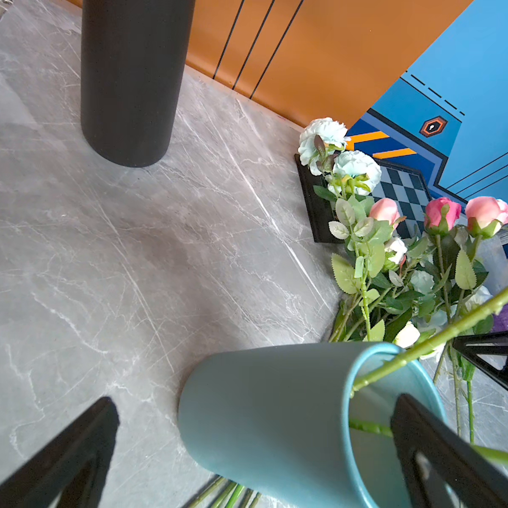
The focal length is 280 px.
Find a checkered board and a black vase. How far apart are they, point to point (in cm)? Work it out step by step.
Checkered board: at (402, 186), depth ~ 56.2 cm
Black vase: at (134, 32), depth ~ 22.3 cm
Gap across the image ~ 38.5 cm
Depth gap = 56.2 - 22.3 = 33.9 cm
Straight-line distance = sqrt(gap across the image**2 + depth gap**2) = sqrt(38.5**2 + 33.9**2) = 51.3 cm
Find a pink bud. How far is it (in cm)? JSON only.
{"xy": [433, 225], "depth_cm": 45.1}
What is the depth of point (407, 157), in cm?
62.9
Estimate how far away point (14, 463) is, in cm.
21.6
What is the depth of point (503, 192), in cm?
70.2
